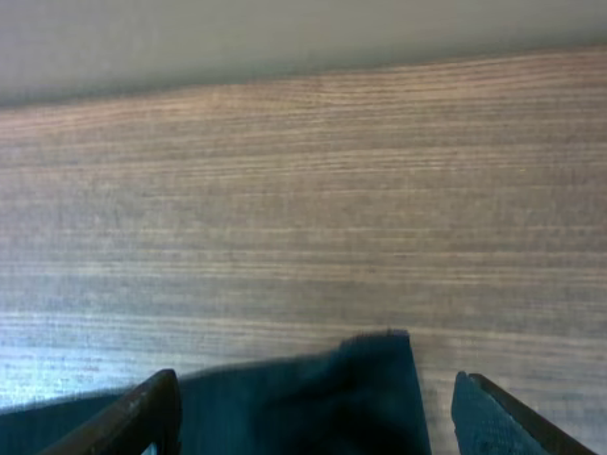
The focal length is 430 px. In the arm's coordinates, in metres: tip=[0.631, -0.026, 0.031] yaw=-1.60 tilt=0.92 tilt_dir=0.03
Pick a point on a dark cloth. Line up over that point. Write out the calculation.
Dark cloth: at (320, 413)
Where the gripper would land: (335, 410)
Error right in the picture ≈ -0.004 m
Error up in the picture ≈ 0.000 m
Picture right, in the arm's axes = (cos(yaw), sin(yaw)) = (cos(-1.60), sin(-1.60)) = (-0.029, -1.000)
Picture up, in the arm's axes = (-sin(yaw), cos(yaw)) = (1.000, -0.029)
Move = error right × picture right + error up × picture up = -0.004 × (-0.029, -1.000) + 0.000 × (1.000, -0.029) = (0.000, 0.004) m
Target = tip + move = (0.631, -0.026) + (0.000, 0.004) = (0.631, -0.022) m
Length of the move = √(0.000² + 0.004²) = 0.004 m
Already lined up (within 0.02 m)? 0.004 < 0.02, so yes
